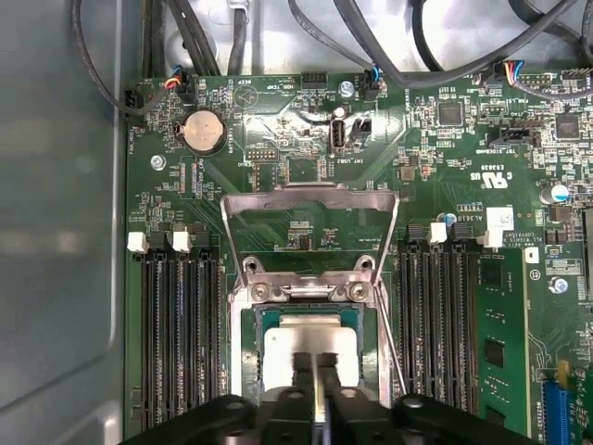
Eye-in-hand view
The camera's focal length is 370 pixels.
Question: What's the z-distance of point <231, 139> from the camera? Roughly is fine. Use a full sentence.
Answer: The camera sees point <231, 139> at a depth of 18 cm.

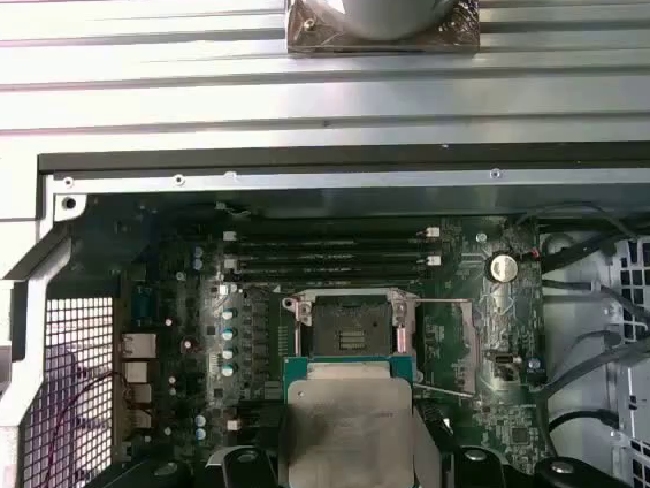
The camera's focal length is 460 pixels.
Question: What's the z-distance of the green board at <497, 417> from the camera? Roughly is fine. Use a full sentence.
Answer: The camera sees the green board at <497, 417> at a depth of 33 cm.

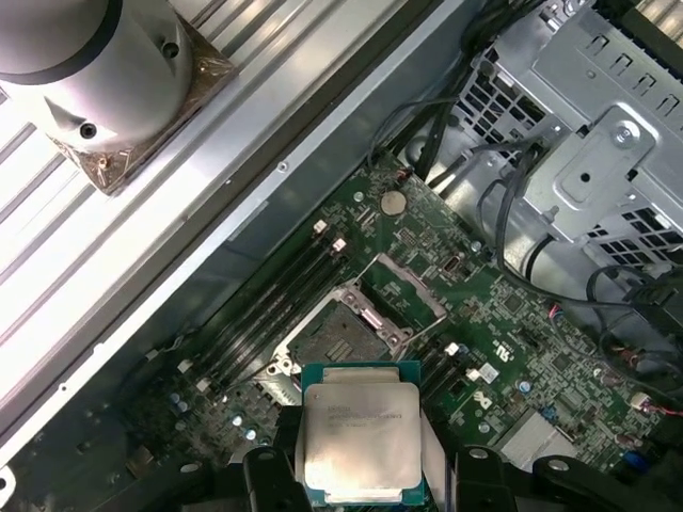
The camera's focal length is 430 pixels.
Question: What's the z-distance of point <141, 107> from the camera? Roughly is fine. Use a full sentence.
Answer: The camera sees point <141, 107> at a depth of 33 cm.

